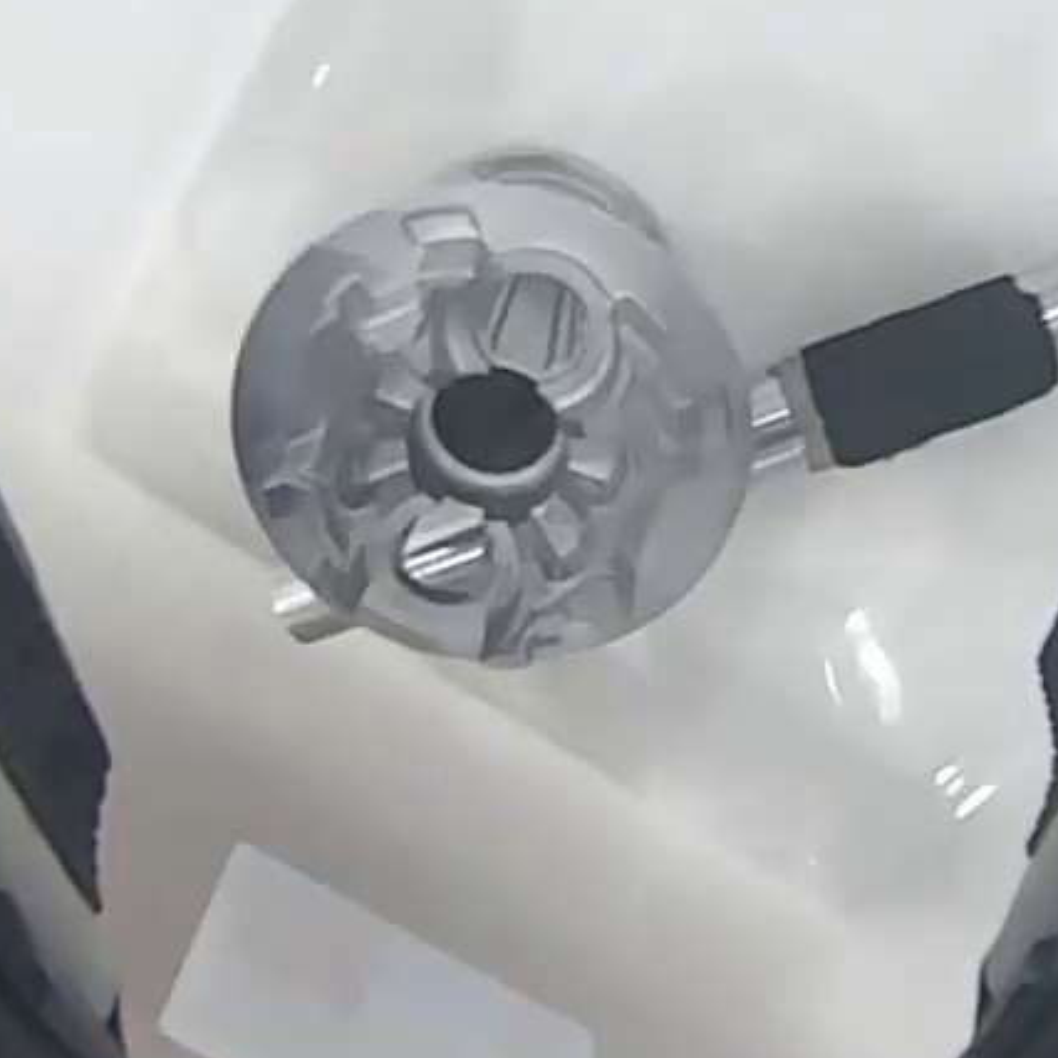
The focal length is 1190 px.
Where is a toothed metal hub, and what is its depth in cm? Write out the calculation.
Position in the image: (494, 432)
Endpoints: (276, 544), (707, 304)
Apparent size = sqrt((707 - 276)**2 + (544 - 304)**2) = 493 px
Physical size ~ 5.5 cm
Depth = focal length * physical size / apparent size = 1190 * 5.5 / 493 = 13.3 cm
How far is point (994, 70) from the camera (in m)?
0.164
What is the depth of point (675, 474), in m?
0.131
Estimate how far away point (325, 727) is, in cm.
20.2
